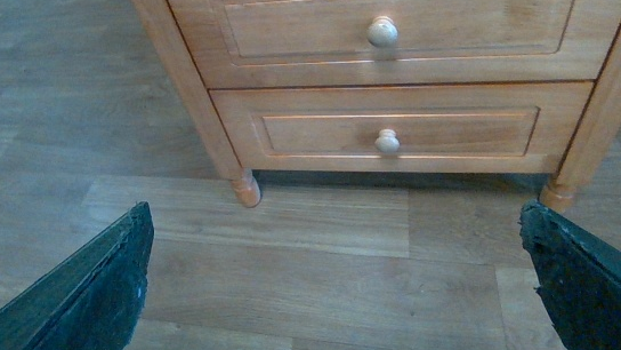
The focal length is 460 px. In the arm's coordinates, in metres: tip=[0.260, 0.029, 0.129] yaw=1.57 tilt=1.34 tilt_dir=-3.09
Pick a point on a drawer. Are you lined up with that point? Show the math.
Drawer: pixel (499, 128)
Spot straight below the gripper: below the image
Error right in the image ≈ 0.151 m
Error up in the image ≈ 0.270 m
Image right, in the arm's axes = (cos(yaw), sin(yaw)) = (cos(1.57), sin(1.57)) = (0.001, 1.000)
Image up, in the arm's axes = (-sin(yaw), cos(yaw)) = (-1.000, 0.001)
Move = error right * image right + error up * image up = 0.151 * (0.001, 1.000) + 0.270 * (-1.000, 0.001) = (-0.270, 0.151) m
New position = tip + move = (0.260, 0.029) + (-0.270, 0.151) = (-0.010, 0.180) m
Length of the move = sqrt((-0.270)^2 + 0.151^2) = 0.309 m
Lined up (within 0.02 m)? 0.309 >= 0.02, so no
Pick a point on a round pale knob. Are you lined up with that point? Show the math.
Round pale knob: pixel (381, 32)
Spot straight below the gripper: below the image
Error right in the image ≈ 0.038 m
Error up in the image ≈ 0.256 m
Image right, in the arm's axes = (cos(yaw), sin(yaw)) = (cos(1.57), sin(1.57)) = (0.001, 1.000)
Image up, in the arm's axes = (-sin(yaw), cos(yaw)) = (-1.000, 0.001)
Move = error right * image right + error up * image up = 0.038 * (0.001, 1.000) + 0.256 * (-1.000, 0.001) = (-0.256, 0.038) m
New position = tip + move = (0.260, 0.029) + (-0.256, 0.038) = (0.004, 0.067) m
Length of the move = sqrt((-0.256)^2 + 0.038^2) = 0.259 m
Lined up (within 0.02 m)? 0.259 >= 0.02, so no
